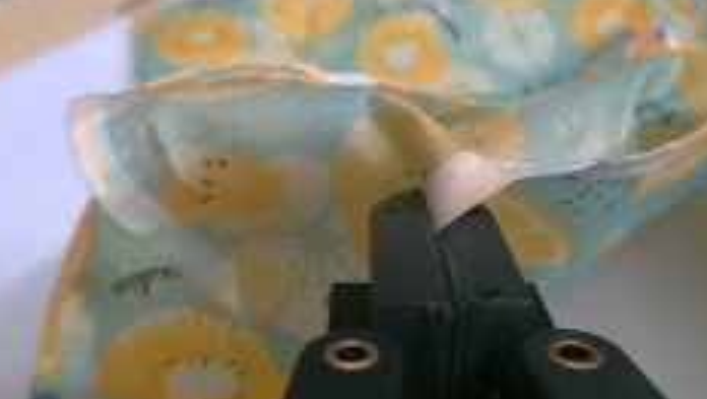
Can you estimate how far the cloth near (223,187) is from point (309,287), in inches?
1.3 inches
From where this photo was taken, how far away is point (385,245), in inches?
3.8 inches
